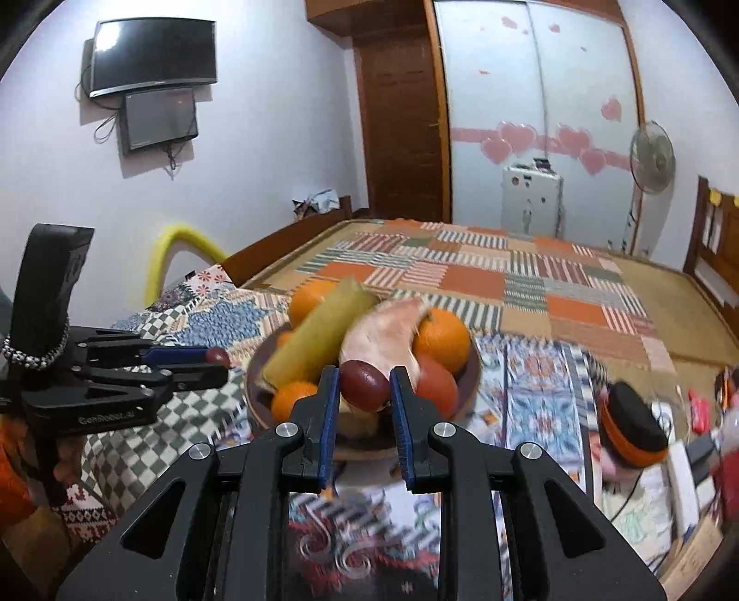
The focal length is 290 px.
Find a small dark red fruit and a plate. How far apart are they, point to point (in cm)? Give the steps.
Small dark red fruit: pixel (365, 389), depth ≈ 11.4 cm
Plate: pixel (381, 445), depth ≈ 15.8 cm
Gap across the image ≈ 5.1 cm
Depth gap = 15.8 - 11.4 = 4.4 cm
Straight-line distance = √(gap across the image² + depth gap²) = √(5.1² + 4.4²) = 6.7 cm
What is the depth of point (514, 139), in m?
1.50
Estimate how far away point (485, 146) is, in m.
1.63
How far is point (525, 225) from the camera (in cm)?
145.9
